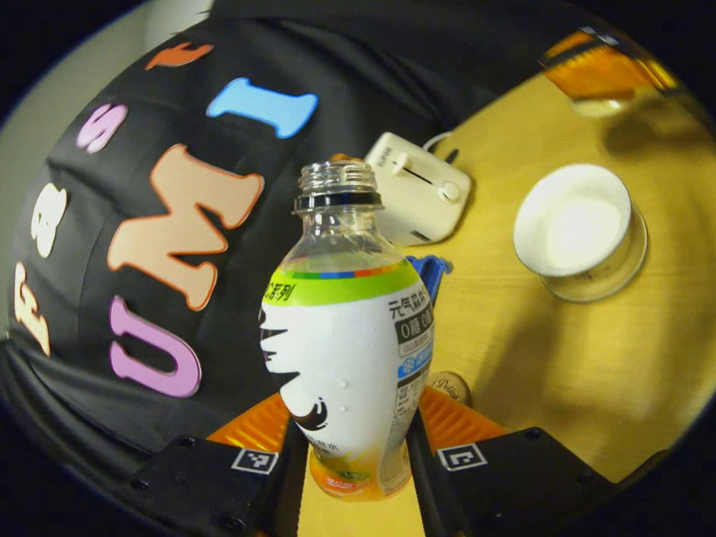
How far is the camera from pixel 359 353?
2.83 inches

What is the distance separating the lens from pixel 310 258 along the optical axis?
0.08 metres

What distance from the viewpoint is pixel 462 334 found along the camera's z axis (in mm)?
275

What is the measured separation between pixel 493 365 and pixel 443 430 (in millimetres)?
161

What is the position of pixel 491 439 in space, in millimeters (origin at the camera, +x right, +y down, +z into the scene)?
(46, 67, 65)

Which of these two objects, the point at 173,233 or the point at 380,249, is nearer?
the point at 380,249

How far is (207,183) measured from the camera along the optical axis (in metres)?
0.66

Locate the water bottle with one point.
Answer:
(347,340)

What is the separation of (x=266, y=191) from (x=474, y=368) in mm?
705

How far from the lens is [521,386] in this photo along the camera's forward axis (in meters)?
0.17

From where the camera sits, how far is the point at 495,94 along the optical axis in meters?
0.74

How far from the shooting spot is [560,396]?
0.418 feet

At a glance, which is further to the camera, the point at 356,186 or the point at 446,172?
the point at 446,172

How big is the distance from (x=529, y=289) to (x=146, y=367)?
3.229 ft

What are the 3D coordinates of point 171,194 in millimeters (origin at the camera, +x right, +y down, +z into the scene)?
(-557, -253, 629)

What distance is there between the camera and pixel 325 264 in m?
0.08

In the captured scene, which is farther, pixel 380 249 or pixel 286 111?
pixel 286 111

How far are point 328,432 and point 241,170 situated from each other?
2.601ft
